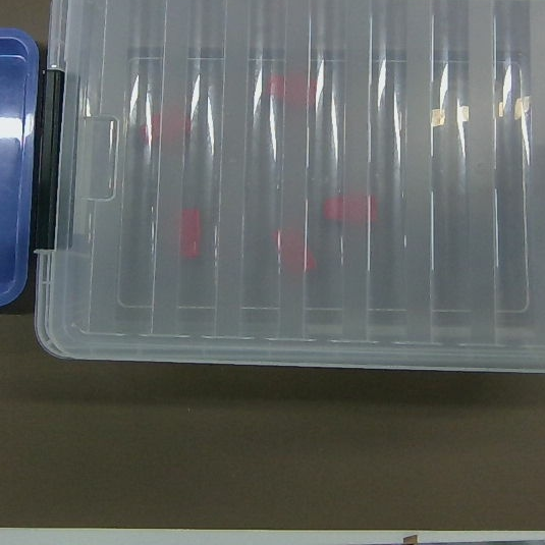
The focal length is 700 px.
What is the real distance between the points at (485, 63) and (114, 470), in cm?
61.5
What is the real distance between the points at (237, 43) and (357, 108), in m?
0.135
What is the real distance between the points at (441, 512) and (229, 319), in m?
0.379
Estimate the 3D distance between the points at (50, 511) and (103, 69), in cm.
51.7
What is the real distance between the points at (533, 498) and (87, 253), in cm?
58.8
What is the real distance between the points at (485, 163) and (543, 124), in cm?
7.0
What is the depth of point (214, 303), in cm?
67.2
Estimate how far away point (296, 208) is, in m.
0.681
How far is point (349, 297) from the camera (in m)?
0.671
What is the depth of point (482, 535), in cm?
81.4
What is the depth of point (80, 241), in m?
0.679
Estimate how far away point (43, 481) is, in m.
0.816
